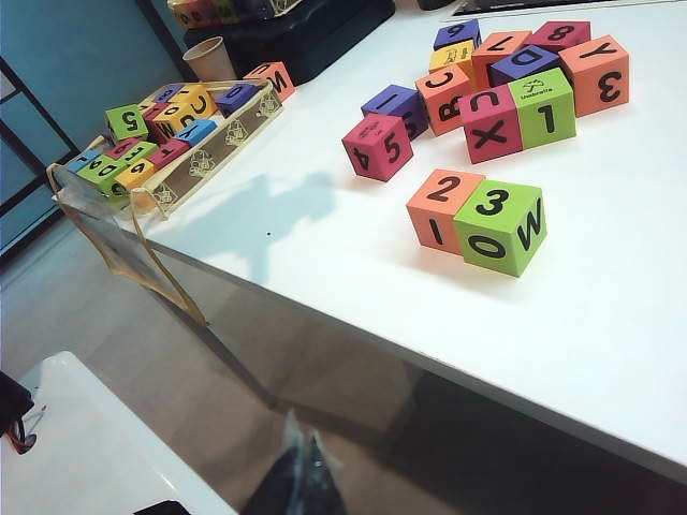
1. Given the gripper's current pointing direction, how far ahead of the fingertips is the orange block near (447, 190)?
318 mm
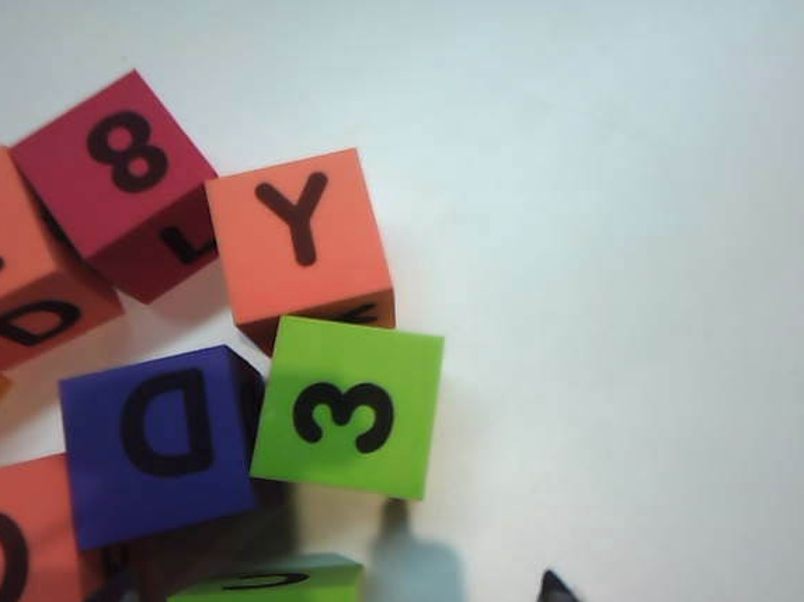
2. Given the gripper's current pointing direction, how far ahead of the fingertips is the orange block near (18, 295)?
120 mm
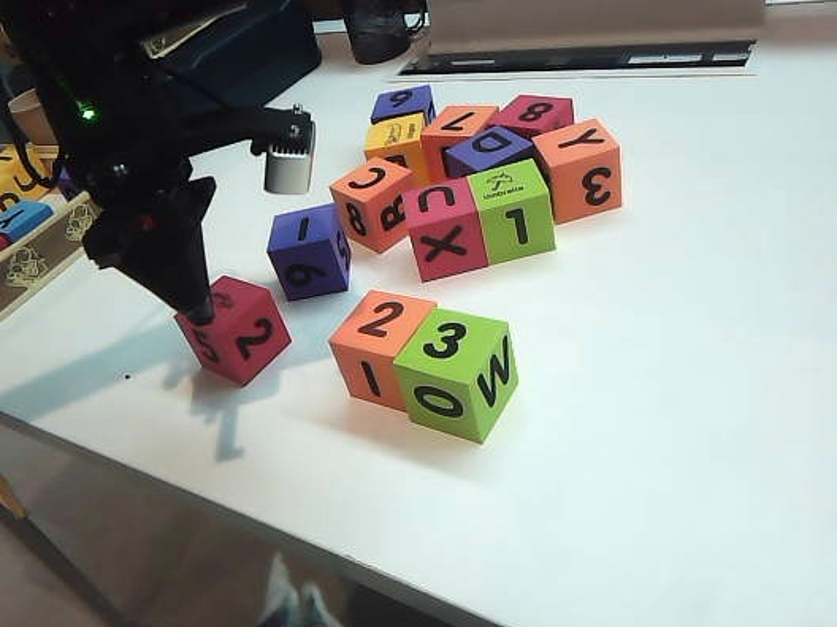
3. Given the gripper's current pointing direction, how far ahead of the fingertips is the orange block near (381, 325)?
308 mm
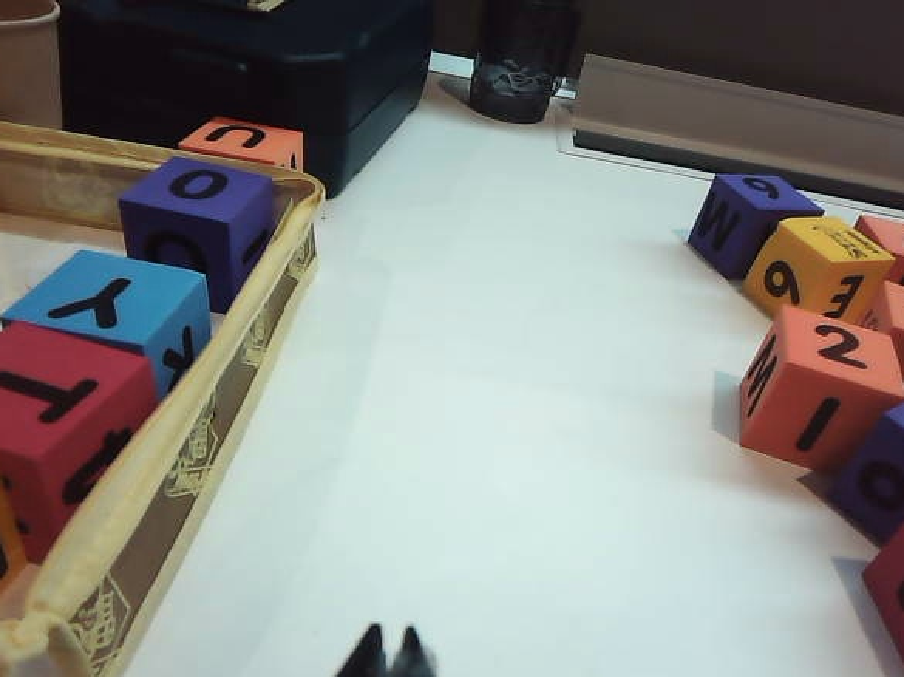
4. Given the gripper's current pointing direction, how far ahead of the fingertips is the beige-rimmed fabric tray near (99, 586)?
63 mm
